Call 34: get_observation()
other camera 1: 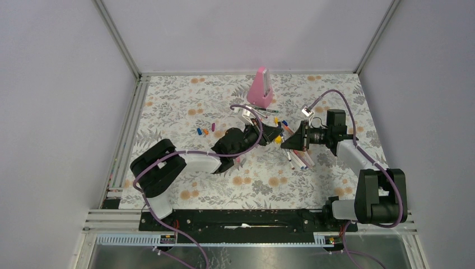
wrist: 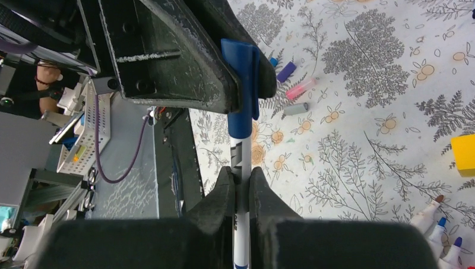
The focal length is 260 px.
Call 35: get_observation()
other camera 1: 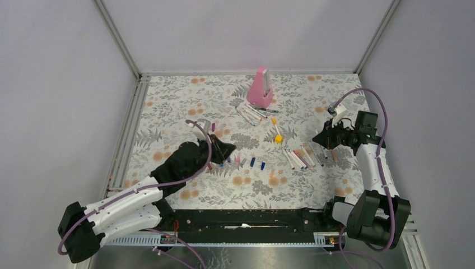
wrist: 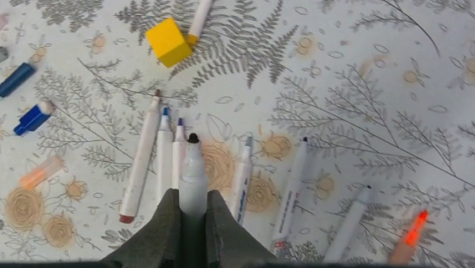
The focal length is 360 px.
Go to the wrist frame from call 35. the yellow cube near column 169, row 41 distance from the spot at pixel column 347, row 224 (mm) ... 187
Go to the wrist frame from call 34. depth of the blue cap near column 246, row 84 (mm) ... 102
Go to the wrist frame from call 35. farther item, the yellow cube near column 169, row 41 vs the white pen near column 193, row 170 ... yellow cube
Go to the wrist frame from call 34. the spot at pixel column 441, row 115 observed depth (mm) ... 217
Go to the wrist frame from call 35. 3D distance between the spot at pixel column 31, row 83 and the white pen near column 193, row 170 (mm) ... 279
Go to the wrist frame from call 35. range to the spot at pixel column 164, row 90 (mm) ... 302
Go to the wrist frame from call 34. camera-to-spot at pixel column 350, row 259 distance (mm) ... 30
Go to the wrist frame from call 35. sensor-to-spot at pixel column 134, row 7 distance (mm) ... 318
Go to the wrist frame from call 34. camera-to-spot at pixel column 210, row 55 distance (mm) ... 99
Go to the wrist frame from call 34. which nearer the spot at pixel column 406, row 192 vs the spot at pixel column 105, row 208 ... spot at pixel column 406, row 192
